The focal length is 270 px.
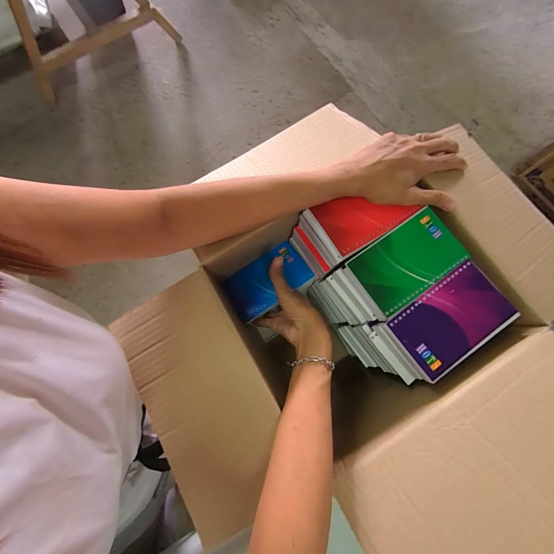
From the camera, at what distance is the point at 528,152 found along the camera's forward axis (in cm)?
148.9

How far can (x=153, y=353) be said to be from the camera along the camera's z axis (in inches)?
12.65

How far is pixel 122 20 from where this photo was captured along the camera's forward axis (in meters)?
1.35

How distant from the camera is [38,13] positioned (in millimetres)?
1424

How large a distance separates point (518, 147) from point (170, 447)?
6.734 ft

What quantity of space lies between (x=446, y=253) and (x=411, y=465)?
0.24 meters

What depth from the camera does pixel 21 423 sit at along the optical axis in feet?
0.54

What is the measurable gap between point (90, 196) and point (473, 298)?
16.57 inches

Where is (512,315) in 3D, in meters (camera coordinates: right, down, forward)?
(0.271, 0.045, 0.319)

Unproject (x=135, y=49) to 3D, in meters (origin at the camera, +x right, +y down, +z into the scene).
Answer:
(-0.814, -1.310, 1.554)

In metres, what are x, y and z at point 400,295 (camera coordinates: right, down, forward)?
(0.145, 0.022, 0.322)

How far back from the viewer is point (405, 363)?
13.78 inches

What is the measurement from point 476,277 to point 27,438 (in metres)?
0.44

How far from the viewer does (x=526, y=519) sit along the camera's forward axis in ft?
0.75

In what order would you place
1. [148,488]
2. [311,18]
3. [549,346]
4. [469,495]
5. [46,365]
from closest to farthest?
[46,365] → [469,495] → [549,346] → [148,488] → [311,18]

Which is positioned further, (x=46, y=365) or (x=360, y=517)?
(x=360, y=517)

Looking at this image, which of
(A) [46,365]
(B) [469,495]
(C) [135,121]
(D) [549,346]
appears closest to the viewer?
(A) [46,365]

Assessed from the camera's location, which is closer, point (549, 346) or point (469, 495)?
point (469, 495)

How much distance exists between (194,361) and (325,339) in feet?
0.51

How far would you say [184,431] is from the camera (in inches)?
11.95

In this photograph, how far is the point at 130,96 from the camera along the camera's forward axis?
4.908 ft

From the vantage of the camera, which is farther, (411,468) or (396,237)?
(396,237)

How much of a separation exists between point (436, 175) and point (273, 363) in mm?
412
